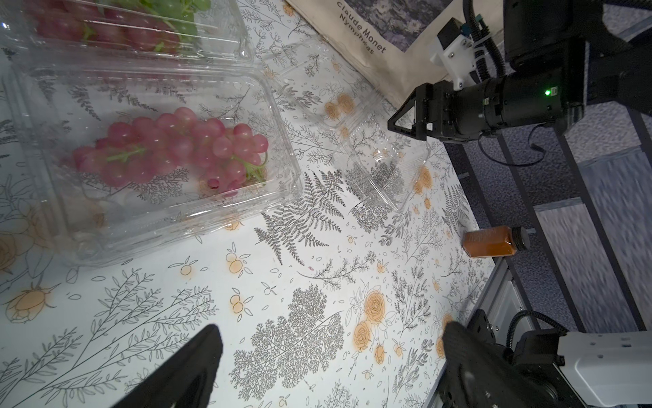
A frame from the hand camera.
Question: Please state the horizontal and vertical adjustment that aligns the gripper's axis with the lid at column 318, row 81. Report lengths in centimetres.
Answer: Left 1.8 centimetres and up 8.4 centimetres.

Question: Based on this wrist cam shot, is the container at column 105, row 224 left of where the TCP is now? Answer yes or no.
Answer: Yes.

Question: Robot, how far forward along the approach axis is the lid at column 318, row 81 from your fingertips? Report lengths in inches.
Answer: 13.6 inches.

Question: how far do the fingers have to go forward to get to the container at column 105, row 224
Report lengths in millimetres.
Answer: 95 millimetres.

